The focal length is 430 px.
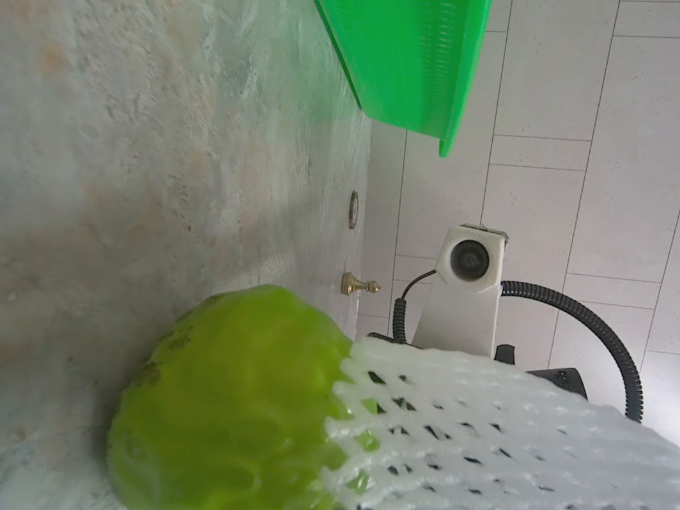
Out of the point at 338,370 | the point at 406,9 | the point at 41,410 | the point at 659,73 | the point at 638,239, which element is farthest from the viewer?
the point at 638,239

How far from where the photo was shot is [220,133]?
0.165m

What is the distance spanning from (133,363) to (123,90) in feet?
0.229

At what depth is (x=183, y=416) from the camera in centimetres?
10.2

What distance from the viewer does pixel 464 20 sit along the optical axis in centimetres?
20.4

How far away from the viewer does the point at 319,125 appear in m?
0.304

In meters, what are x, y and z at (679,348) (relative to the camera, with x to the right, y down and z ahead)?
(0.486, 0.126, 0.589)

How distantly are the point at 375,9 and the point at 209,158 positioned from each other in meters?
0.138

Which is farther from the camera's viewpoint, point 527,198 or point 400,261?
point 400,261

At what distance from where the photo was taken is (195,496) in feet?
0.320

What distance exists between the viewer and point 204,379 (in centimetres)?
10.5

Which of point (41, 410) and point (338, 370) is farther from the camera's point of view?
point (338, 370)

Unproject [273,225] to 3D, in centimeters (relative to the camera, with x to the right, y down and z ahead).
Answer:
(-3.5, -1.4, 23.1)

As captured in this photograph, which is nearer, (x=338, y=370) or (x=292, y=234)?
(x=338, y=370)

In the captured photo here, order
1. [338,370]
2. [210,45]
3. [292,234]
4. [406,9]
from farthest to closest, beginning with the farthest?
[292,234] > [406,9] > [210,45] > [338,370]

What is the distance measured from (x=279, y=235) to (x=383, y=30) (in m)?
0.129

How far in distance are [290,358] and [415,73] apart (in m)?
0.241

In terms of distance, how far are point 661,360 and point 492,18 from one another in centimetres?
50.8

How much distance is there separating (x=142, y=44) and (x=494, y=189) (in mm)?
559

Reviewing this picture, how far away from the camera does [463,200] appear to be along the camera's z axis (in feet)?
2.028

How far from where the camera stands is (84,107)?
10.1cm

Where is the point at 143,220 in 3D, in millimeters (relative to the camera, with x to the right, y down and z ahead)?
(-56, -9, 125)

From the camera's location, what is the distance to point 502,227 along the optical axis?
614 mm
